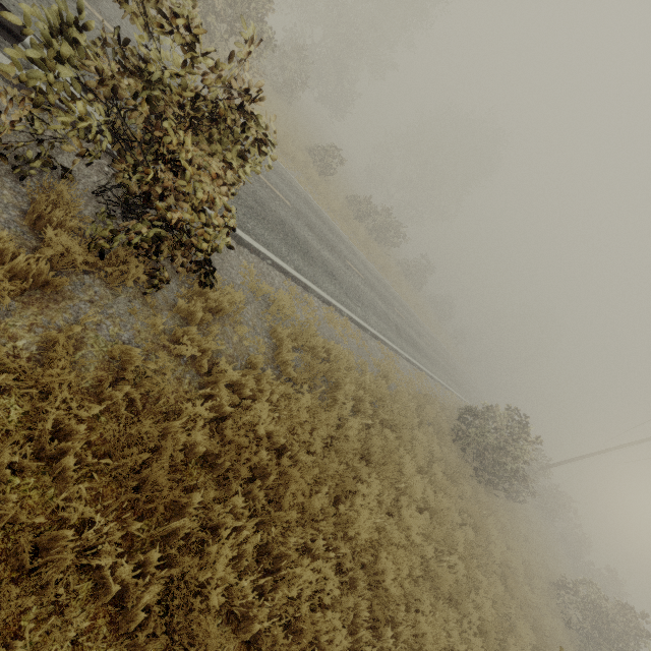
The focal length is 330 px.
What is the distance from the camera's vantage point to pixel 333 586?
4.27m

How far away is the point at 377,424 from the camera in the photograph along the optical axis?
28.5 feet

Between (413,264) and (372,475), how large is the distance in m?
30.3

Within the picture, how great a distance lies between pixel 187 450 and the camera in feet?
12.3

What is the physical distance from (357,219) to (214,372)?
22.3 metres

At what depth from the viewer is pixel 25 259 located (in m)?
3.24

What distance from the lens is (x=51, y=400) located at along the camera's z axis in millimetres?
2859

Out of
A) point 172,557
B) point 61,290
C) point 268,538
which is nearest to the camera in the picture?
point 172,557

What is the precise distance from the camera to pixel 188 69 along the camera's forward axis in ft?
9.97

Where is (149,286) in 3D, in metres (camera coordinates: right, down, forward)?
(-2.40, -0.53, 4.43)

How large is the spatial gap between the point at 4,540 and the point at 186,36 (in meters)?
4.35

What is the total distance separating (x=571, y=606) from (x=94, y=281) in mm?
29225

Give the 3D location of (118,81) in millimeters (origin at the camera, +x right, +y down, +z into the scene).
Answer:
(-1756, -2067, 2762)

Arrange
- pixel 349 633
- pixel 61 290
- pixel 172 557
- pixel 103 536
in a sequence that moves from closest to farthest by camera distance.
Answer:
pixel 103 536 → pixel 172 557 → pixel 61 290 → pixel 349 633

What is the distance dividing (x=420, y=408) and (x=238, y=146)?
1192cm

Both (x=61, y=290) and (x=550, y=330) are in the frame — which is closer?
(x=61, y=290)

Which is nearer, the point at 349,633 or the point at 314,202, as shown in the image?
the point at 349,633

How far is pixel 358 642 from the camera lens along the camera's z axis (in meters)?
4.50

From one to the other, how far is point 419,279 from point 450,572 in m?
31.8

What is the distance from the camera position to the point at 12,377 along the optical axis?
2688mm

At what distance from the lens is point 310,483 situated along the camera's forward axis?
510 cm

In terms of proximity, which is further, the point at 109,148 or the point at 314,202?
the point at 314,202

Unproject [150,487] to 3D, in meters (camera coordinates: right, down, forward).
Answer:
(-1.68, 1.55, 3.11)
